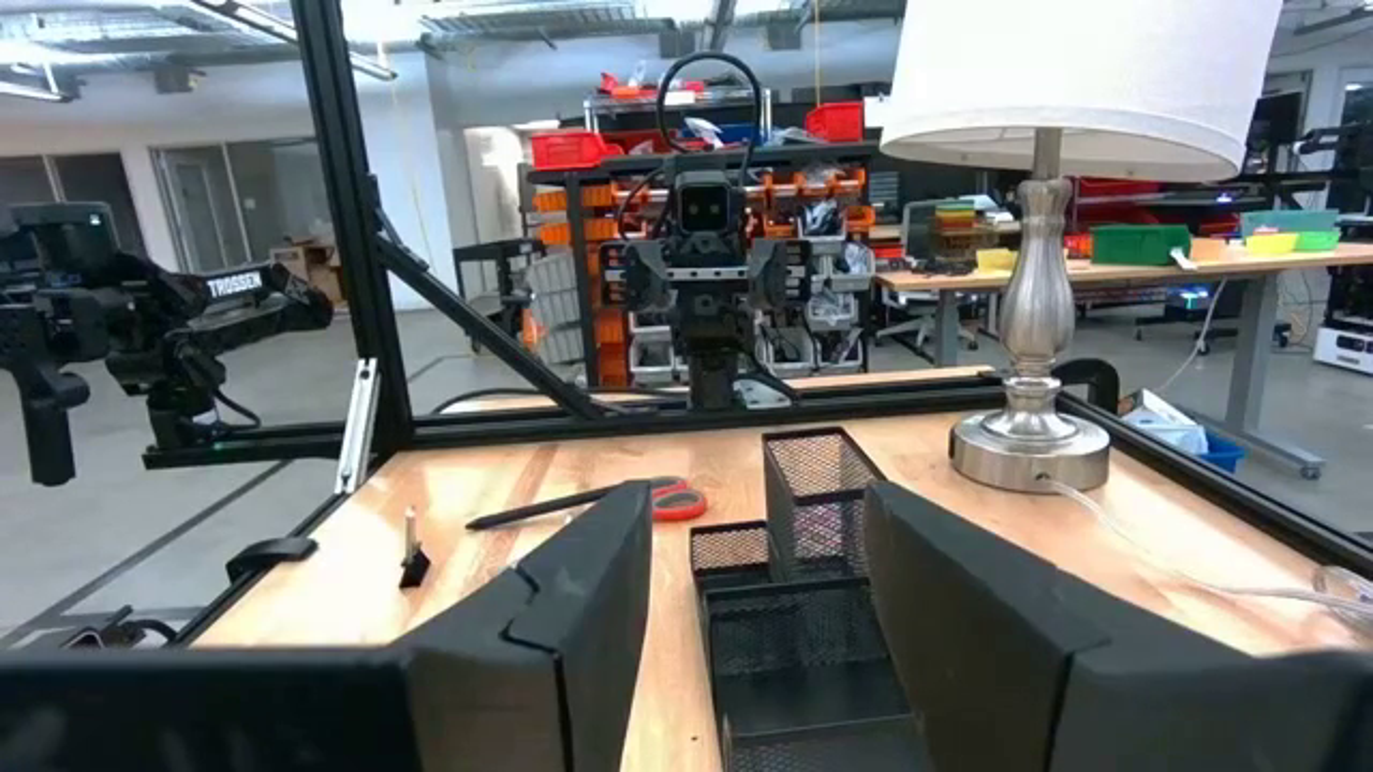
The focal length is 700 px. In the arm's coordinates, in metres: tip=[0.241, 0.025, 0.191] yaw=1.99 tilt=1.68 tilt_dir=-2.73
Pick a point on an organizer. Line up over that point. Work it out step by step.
Organizer: pixel (805, 562)
Going straight down, the gripper lands: below the image
Offset right in the image ≈ 0.040 m
Offset up in the image ≈ 0.240 m
Image right, in the arm's axes = (cos(yaw), sin(yaw)) = (cos(1.99), sin(1.99)) = (-0.407, 0.913)
Image up, in the arm's axes = (-sin(yaw), cos(yaw)) = (-0.913, -0.407)
Move = offset right × image right + offset up × image up = 0.040 × (-0.407, 0.913) + 0.240 × (-0.913, -0.407) = (-0.235, -0.061) m
New position = tip + move = (0.241, 0.025) + (-0.235, -0.061) = (0.006, -0.036) m
Distance to move = √((-0.235)² + (-0.061)²) = 0.243 m
Lined up to begin with (within 0.02 m)? 0.243 ≥ 0.02, so no
